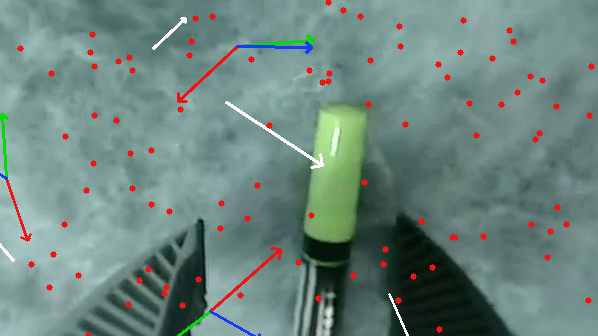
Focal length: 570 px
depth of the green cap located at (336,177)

roughly 11.7 cm

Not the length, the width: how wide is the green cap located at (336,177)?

roughly 1.0 cm

